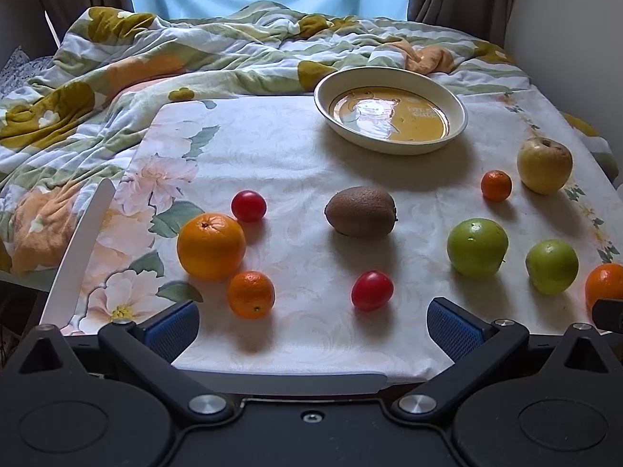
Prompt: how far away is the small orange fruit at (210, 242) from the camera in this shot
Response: 261 millimeters

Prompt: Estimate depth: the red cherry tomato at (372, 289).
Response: 260 millimeters

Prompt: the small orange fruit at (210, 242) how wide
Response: 55 millimeters

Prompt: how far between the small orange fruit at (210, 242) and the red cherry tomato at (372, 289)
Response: 127 millimeters

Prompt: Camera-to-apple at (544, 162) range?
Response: 326 millimeters

